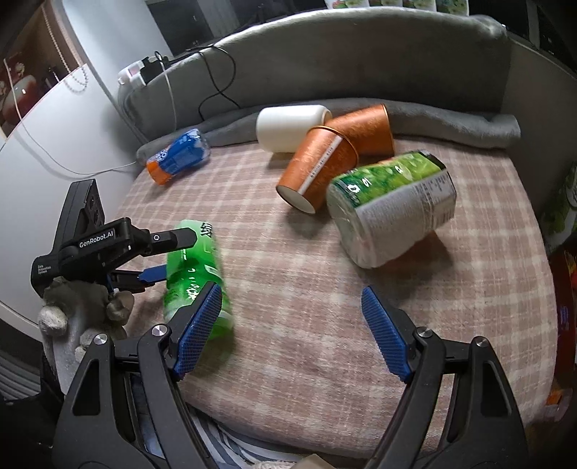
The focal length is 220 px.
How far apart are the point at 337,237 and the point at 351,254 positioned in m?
0.04

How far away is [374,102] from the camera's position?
0.27 meters

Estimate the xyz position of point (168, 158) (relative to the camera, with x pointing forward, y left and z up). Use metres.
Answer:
(0.355, 0.225, 0.129)

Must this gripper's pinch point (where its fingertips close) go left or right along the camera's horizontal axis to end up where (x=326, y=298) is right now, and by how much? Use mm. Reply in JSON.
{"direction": "right", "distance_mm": 33}

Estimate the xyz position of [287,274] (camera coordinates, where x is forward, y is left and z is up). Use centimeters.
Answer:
(21.8, 0.1, -4.7)

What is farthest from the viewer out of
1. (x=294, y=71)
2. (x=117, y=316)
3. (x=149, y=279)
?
(x=294, y=71)

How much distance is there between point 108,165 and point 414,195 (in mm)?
677

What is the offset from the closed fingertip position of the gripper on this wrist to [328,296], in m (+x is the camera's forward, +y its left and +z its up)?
(0.065, -0.034, -0.026)

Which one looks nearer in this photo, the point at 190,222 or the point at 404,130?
the point at 190,222

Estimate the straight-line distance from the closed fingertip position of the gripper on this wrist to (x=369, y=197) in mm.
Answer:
80

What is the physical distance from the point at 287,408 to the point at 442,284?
0.18m

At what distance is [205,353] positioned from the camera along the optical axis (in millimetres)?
191

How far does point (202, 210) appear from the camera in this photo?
320 mm

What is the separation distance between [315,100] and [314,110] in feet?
0.23

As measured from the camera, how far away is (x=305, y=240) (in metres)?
0.24

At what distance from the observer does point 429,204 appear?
0.14 m

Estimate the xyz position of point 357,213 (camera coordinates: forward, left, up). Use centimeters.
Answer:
(14.5, -4.6, 1.0)

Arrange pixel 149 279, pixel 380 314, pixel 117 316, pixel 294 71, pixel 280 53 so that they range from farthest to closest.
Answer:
pixel 294 71 → pixel 280 53 → pixel 149 279 → pixel 117 316 → pixel 380 314

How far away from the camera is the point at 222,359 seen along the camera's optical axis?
183 millimetres

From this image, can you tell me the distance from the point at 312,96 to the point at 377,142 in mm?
165

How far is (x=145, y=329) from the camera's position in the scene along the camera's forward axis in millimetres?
223

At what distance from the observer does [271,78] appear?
31.1cm

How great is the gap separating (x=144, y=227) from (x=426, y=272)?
43.2cm

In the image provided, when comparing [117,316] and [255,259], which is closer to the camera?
[117,316]

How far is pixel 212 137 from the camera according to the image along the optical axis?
1.302 feet

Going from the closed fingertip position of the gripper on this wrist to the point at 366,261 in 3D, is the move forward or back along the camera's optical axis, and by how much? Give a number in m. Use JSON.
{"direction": "forward", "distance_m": 0.031}

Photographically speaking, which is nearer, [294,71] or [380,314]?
[380,314]
